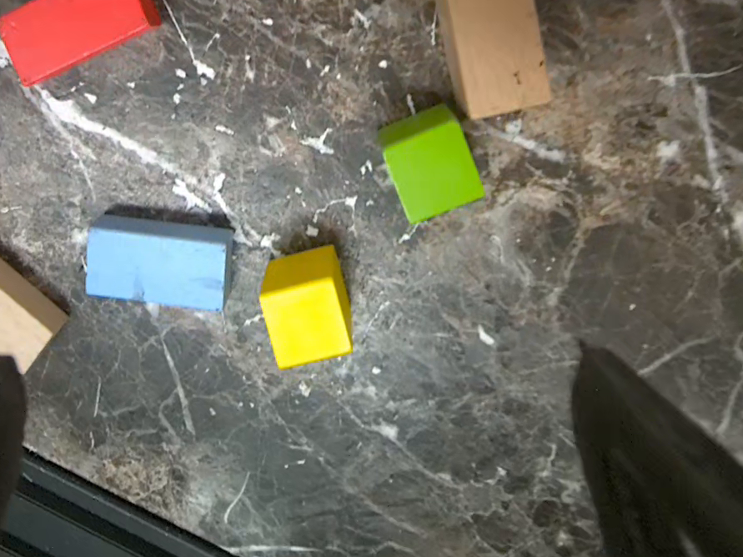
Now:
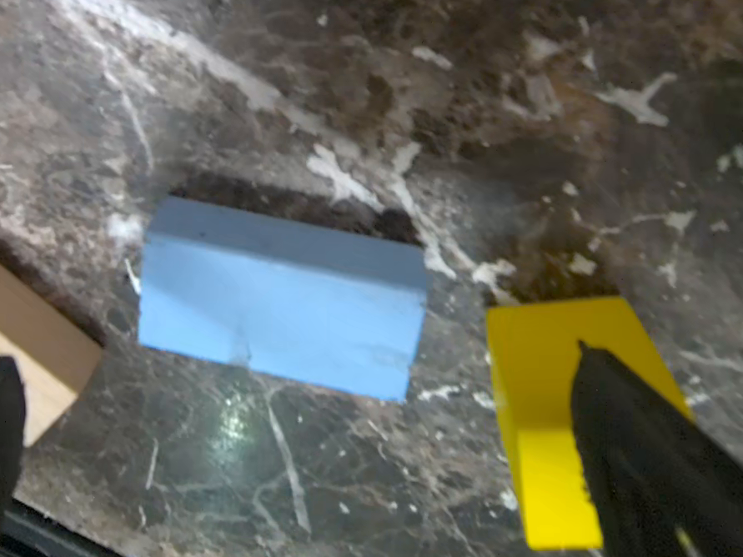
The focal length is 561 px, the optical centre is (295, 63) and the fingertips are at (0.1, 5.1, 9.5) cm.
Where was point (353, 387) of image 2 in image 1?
[199, 310]
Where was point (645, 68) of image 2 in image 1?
[318, 127]
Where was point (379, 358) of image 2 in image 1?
[207, 285]
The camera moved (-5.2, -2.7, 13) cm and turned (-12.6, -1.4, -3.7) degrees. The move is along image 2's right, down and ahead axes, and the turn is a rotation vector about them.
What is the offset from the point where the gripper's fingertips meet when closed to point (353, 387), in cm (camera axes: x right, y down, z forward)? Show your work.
Match in image 1: (199, 310)
Lens distortion: small
Without the rotation = (199, 310) rotated by (12.6, 1.4, 3.7) degrees = (208, 167)
Shift in y = 167 − 387 = -220 px
Pixels from centre = 167 − 63 = 104 px
Depth = (focal length × move down − pixels from centre × move ahead) / shift = (561 × (-2.7) − 104 × 13) / (-220) = (-1514.7 − 1352) / (-220) = -2866.7 / (-220) = 13.0 cm
Right of the camera ≈ 1.4 cm
Down from the camera ≈ 7.0 cm
From the fingertips = (right, down, depth) − fingertips = (1.4, 7.0, 13.0) − (0.1, 5.1, 9.5) = (1.3, 1.9, 3.5) cm
Is that point where the fingertips would close? no
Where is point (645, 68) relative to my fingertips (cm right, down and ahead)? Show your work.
Match in image 1: (318, 127)
Lens distortion: small
Without the rotation = (318, 127) rotated by (12.6, 1.4, 3.7) degrees = (332, 5)
Shift in x = 332 − 645 = -313 px
Pixels from centre = 332 − 295 = 37 px
Depth = (focal length × move right − pixels from centre × move ahead) / shift = (561 × (-5.2) − 37 × 13) / (-313) = (-2917.2 − 481) / (-313) = -3398.2 / (-313) = 10.9 cm
Right of the camera = (x − centre x) × depth / focal length = (645 − 295) × 10.9 / 561 = 6.8 cm
Down from the camera = (y − centre y) × depth / focal length = (68 − 63) × 10.9 / 561 = 0.1 cm
From the fingertips = (right, down, depth) − fingertips = (6.8, 0.1, 10.9) − (0.1, 5.1, 9.5) = (6.7, -5.0, 1.4) cm
Is that point where the fingertips would close? no
